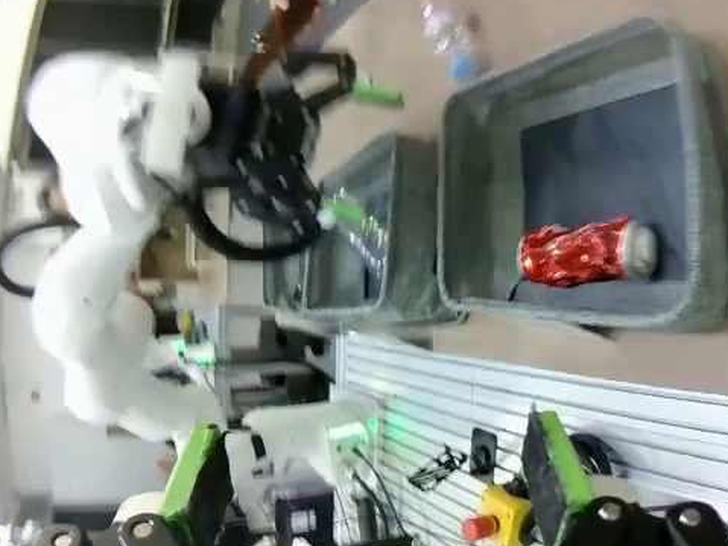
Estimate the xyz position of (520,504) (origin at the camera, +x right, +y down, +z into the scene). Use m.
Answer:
(0.210, 0.308, 0.673)

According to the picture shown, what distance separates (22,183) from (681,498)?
6.348 meters

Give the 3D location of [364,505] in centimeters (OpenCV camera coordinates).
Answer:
(0.0, 47.6, 106.3)

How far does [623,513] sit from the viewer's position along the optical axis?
92mm

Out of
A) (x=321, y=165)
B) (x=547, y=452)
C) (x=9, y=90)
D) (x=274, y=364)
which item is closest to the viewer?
(x=547, y=452)

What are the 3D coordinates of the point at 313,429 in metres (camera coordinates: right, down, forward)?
(-0.103, 0.322, 1.102)

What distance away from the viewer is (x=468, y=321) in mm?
645

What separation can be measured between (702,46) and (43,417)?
592.5 centimetres

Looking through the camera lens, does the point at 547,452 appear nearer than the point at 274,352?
Yes

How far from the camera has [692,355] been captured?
378 mm

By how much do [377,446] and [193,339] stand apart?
1.883 m

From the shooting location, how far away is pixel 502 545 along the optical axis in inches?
26.40

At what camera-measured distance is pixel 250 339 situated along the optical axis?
2676 mm

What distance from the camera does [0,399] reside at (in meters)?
4.614

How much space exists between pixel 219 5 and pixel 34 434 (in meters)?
5.137

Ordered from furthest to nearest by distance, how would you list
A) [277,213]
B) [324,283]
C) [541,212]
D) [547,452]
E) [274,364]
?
[274,364], [324,283], [541,212], [277,213], [547,452]

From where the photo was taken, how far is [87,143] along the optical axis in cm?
42.6

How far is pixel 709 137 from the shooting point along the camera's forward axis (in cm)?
32.7

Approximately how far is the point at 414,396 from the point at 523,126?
596 millimetres

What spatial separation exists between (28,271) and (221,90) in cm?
570.7

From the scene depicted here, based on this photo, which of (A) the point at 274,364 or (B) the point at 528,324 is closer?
(B) the point at 528,324

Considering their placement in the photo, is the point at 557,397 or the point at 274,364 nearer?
the point at 557,397

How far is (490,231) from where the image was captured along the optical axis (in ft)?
1.898
